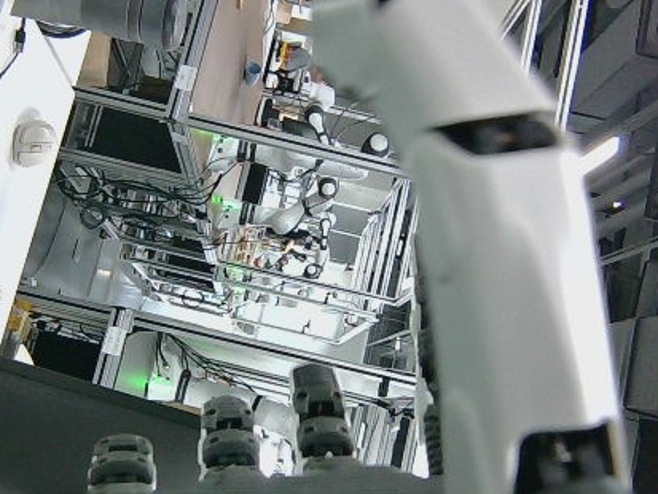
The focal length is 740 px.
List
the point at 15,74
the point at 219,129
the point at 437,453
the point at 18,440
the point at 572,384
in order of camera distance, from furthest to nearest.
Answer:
the point at 219,129, the point at 15,74, the point at 18,440, the point at 437,453, the point at 572,384

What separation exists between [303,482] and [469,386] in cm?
3.9

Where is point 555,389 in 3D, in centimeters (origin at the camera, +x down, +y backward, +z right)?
(1.2, -6.6, 2.0)

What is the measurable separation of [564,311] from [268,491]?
48 mm

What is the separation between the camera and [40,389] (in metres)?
0.44

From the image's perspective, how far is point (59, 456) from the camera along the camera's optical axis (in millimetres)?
482

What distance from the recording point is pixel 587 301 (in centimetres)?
6.9

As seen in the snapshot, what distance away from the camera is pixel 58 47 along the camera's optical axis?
1.10m

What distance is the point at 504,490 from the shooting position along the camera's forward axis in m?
0.07

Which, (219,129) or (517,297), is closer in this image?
(517,297)

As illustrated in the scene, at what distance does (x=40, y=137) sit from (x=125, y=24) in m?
0.33

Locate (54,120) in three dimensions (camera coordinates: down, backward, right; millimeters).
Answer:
(-201, -1156, -434)

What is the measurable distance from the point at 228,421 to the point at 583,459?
0.511 ft

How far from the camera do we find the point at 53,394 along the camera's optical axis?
442 mm

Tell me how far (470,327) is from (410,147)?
0.065 feet

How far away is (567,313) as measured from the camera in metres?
0.07

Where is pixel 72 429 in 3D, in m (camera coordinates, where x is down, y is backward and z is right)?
(0.117, -0.459, -0.164)

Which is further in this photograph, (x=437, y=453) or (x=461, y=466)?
(x=437, y=453)

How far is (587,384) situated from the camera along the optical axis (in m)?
0.07

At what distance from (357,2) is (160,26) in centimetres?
75.8

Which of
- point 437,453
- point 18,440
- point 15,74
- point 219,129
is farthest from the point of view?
point 219,129

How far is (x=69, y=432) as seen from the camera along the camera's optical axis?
1.514 ft

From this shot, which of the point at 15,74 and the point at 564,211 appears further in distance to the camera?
the point at 15,74
